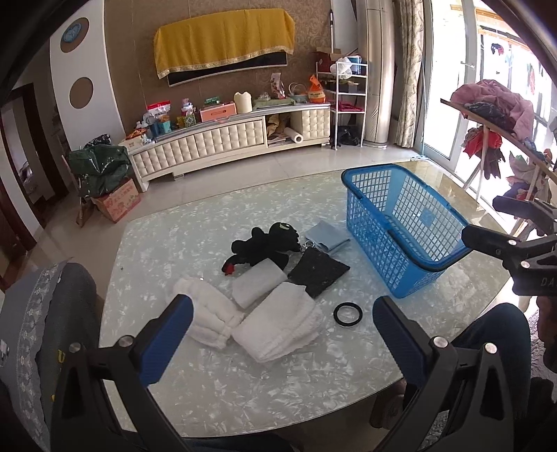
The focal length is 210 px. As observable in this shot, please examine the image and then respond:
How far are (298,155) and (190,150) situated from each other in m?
0.891

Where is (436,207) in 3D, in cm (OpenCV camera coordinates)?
(31.0, -5.2, 34.3)

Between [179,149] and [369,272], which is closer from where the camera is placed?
[369,272]

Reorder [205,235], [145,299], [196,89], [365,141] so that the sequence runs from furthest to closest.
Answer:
[365,141], [196,89], [205,235], [145,299]

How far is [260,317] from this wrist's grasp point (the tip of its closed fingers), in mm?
196

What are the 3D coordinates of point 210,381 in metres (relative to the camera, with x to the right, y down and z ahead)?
(-0.109, 0.226, 0.253)

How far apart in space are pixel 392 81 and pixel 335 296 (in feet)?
6.844

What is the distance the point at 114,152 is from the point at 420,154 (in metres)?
2.715

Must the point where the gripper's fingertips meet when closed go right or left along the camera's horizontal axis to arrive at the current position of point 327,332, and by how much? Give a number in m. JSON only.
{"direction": "right", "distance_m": 0.073}

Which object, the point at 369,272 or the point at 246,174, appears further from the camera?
the point at 246,174

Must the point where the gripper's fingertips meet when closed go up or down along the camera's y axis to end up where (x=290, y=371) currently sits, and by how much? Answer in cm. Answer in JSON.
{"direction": "down", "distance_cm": 16.8}

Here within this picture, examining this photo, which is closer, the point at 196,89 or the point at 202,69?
the point at 202,69

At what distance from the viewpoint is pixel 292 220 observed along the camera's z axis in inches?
19.65

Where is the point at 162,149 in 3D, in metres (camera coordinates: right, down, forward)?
(-0.922, -0.645, 1.367)

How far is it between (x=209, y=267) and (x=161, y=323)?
35.3 cm

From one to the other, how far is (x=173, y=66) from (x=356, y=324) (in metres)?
1.959

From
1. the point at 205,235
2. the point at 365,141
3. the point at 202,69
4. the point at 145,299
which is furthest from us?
the point at 365,141

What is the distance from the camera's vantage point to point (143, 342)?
2.47 inches

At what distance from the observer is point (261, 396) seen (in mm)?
238

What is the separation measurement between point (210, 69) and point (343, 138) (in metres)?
1.363

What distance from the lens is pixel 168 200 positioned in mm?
1382

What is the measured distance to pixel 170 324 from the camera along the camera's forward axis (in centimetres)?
8.0

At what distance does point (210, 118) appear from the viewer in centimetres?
134.2

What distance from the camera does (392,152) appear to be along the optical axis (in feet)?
5.862

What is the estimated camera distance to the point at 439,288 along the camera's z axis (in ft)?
1.083

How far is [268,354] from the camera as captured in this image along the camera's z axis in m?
0.249

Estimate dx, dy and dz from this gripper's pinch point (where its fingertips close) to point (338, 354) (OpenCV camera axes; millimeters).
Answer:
(86, 149, 148)
